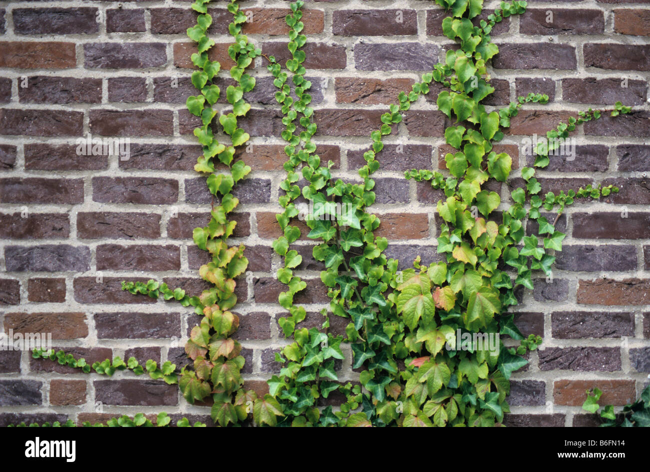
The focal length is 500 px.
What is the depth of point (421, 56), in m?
1.286
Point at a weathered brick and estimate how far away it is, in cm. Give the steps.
Location: (535, 56)
Edges: (492, 58), (575, 56)
Size in pixels = sqrt((575 - 492)^2 + (58 - 56)^2) = 83 px
True size ≈ 21.5 cm
Depth = focal length * true size / size in pixels = 500 * 21.5 / 83 = 129.5 cm
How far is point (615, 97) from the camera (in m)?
1.287
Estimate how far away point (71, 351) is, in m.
1.290
